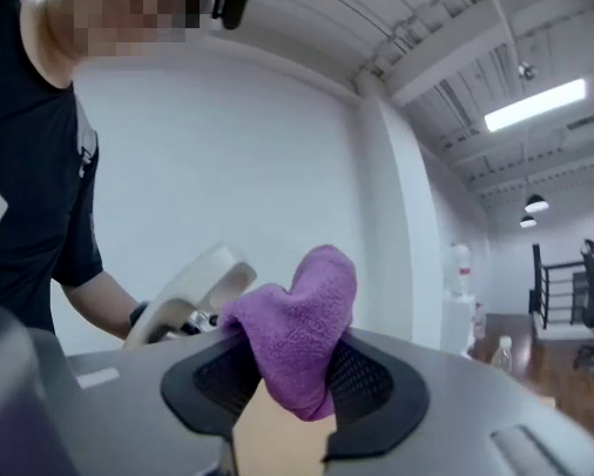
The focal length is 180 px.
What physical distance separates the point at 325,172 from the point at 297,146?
0.25 meters

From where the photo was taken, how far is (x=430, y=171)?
2.21 metres

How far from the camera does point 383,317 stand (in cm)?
111.7

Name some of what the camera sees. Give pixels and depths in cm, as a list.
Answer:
- cloth (298,326): 7.0 cm
- handset (196,290): 12.1 cm

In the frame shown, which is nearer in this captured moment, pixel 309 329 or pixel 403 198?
pixel 309 329

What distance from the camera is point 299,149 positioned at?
1.05 meters

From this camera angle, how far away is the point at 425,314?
1.03m

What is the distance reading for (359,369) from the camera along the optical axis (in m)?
0.07

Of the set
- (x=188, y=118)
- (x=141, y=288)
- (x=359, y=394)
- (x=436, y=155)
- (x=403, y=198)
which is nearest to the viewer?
(x=359, y=394)

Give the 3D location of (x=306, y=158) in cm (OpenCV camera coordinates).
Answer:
(6.3, -50.7, 106.9)

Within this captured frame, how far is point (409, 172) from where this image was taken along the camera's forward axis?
3.932 feet

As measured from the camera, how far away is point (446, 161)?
2.43 metres

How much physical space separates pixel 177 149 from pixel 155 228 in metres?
0.40

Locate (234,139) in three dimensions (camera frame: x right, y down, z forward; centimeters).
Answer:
(-34.0, -53.6, 86.4)

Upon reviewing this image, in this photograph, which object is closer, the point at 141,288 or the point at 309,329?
the point at 309,329

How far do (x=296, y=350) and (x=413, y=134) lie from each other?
211.2 cm

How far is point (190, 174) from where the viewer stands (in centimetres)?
73.9

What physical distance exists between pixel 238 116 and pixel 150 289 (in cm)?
100.4
